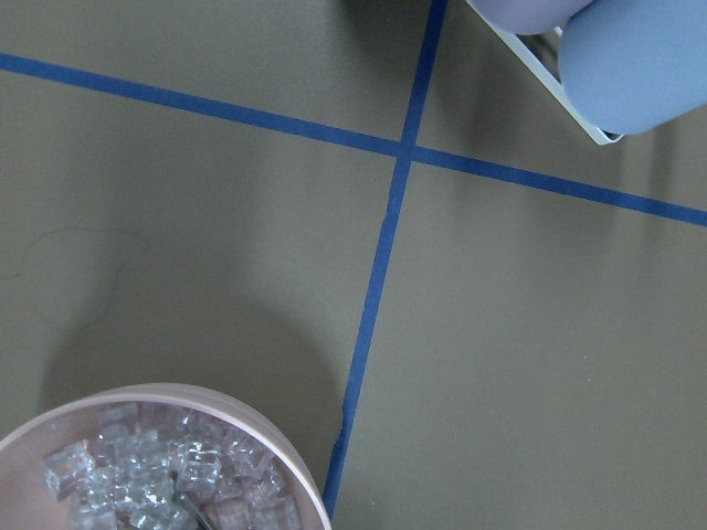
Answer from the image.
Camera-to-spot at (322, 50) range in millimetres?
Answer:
327
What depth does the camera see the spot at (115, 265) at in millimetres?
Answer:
336
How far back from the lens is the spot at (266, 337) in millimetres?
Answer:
348
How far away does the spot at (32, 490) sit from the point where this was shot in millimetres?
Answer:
300
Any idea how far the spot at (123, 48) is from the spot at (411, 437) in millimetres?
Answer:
322
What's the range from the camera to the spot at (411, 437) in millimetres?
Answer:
363
